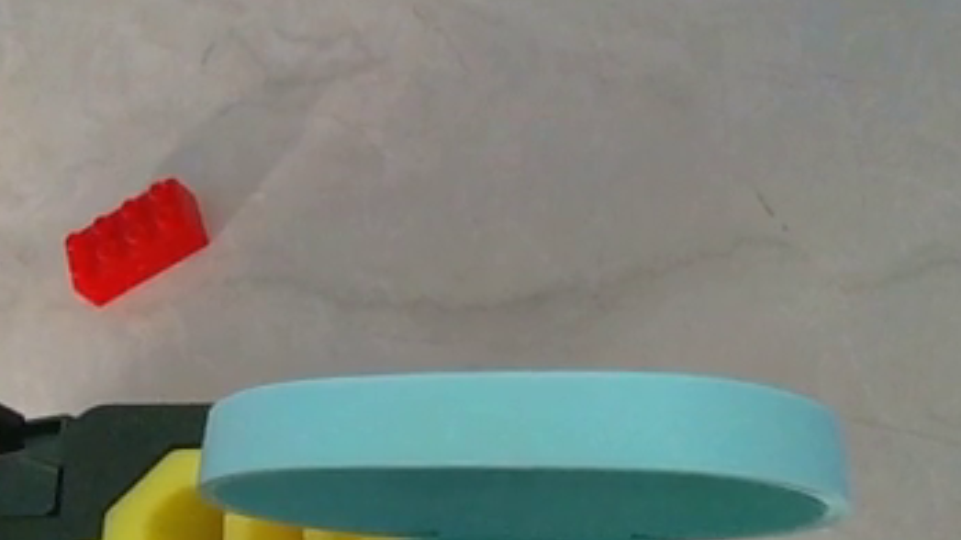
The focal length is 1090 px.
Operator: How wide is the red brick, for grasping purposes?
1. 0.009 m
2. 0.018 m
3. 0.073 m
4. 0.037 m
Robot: 4
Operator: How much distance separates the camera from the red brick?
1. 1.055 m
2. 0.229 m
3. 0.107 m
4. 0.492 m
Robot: 4
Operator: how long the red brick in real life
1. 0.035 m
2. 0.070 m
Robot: 2
